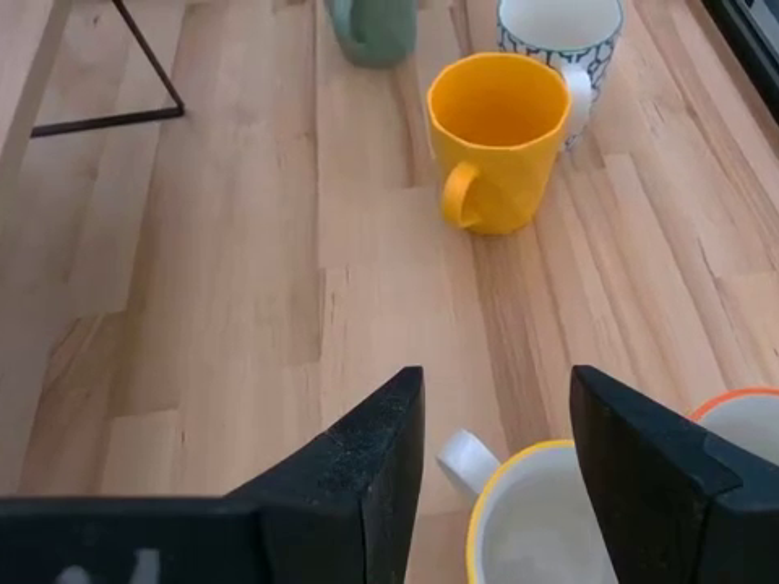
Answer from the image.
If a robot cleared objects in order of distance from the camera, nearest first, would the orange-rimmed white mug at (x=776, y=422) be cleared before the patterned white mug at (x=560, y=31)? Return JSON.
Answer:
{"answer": "yes"}
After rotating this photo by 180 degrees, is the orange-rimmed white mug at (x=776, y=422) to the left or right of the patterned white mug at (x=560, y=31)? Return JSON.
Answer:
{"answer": "left"}
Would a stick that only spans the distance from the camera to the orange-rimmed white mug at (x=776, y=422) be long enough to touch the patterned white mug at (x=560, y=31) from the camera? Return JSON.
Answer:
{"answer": "no"}
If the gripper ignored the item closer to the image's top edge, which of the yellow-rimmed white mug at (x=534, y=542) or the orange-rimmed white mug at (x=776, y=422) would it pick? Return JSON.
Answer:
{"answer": "the yellow-rimmed white mug"}
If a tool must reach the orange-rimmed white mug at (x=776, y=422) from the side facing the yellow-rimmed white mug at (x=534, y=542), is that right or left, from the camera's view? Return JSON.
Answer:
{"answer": "left"}
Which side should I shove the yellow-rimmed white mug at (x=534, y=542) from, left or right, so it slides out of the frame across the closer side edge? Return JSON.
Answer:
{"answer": "left"}
